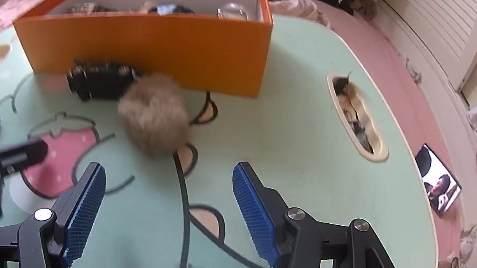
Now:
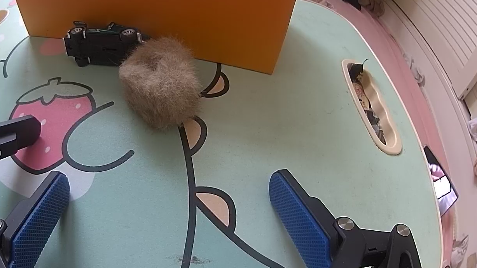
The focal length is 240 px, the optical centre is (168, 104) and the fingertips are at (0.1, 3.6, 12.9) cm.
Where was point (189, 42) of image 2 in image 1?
[180, 74]
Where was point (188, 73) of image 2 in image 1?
[177, 107]
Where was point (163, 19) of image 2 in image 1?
[154, 54]
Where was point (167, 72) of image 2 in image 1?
[159, 107]
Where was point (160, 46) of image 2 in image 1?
[152, 83]
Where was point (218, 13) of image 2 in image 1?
[203, 49]
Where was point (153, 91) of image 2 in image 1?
[147, 125]
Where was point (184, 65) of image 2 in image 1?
[173, 100]
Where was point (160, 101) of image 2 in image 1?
[154, 133]
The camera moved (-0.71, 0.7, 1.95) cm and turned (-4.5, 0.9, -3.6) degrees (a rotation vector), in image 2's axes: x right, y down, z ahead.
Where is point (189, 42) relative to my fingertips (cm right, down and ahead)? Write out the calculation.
In image 1: (180, 74)
Lens distortion: too large to triangulate
Depth by eye: about 16.8 cm
Right of the camera: about 1.5 cm
Down from the camera: about -4.5 cm
From the fingertips = (right, down, depth) - fingertips = (1.5, -4.5, 16.8) - (0.1, 3.6, 12.9) = (1.4, -8.1, 3.9) cm
If I closed now, would that point be between the fingertips? no
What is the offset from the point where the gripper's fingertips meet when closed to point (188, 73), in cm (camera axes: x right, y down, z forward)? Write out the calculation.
In image 1: (177, 107)
Lens distortion: small
Without the rotation = (177, 107) rotated by (4.5, -0.9, 3.6) degrees = (174, 89)
Disparity in y = 89 - 73 = 16 px
Pixels from centre = 89 - 104 = -15 px
Depth = (focal length * move down - pixels from centre * move ahead) / disparity = (240 * 0.7 - (-15) * 1.95) / 16 = (168 - (-29.25)) / 16 = 197.25 / 16 = 12.3 cm
Right of the camera = (x - centre x) * depth / focal length = (188 - 168) * 12.3 / 240 = 1.0 cm
Down from the camera = (y - centre y) * depth / focal length = (73 - 104) * 12.3 / 240 = -1.6 cm
From the fingertips = (right, down, depth) - fingertips = (1.0, -1.6, 12.3) - (0.1, 3.6, 12.9) = (0.9, -5.2, -0.6) cm
If I closed now, would that point be between the fingertips? no
